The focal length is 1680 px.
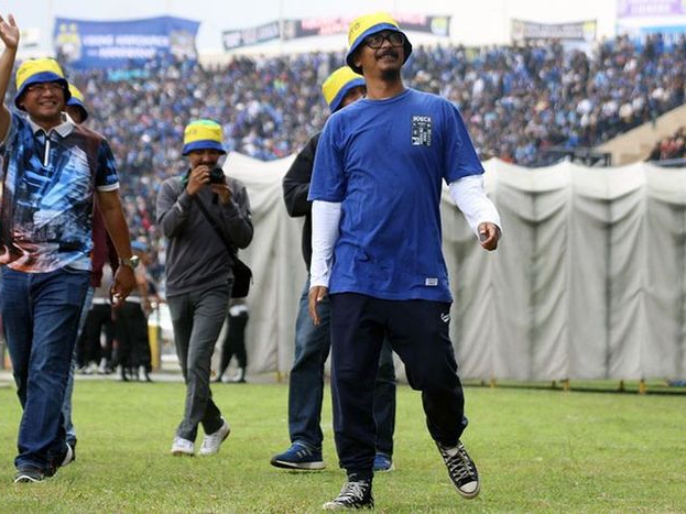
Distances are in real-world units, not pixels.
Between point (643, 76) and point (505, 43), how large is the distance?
45.4 ft

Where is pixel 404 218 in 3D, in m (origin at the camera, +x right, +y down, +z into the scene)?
(0.24, -0.15, 6.66)

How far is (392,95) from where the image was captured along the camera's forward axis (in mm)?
6815

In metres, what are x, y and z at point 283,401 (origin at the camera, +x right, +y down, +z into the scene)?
(-0.59, 1.43, 16.61)

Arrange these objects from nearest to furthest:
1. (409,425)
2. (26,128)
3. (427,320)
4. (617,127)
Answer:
(427,320) → (26,128) → (409,425) → (617,127)

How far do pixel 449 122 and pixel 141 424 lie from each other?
694 cm

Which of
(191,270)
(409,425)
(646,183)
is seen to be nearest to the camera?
(191,270)

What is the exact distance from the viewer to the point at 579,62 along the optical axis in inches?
2089

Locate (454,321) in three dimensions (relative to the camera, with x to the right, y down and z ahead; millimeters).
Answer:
(1364, 797, 20553)

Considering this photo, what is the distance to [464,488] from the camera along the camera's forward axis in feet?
22.8

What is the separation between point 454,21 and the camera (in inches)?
3094

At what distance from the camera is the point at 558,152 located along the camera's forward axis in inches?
1401

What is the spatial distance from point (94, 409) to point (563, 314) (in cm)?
708

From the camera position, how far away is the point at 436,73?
57477mm

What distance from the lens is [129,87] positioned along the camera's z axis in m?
63.6

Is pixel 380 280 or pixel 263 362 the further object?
pixel 263 362

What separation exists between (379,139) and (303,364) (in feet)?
8.40

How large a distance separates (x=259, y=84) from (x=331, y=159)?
54861 millimetres

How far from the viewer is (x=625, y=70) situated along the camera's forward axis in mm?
50593

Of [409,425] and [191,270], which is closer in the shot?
[191,270]

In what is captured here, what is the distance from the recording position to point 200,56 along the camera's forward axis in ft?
230

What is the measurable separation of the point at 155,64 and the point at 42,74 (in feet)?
198

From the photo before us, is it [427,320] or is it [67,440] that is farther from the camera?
[67,440]
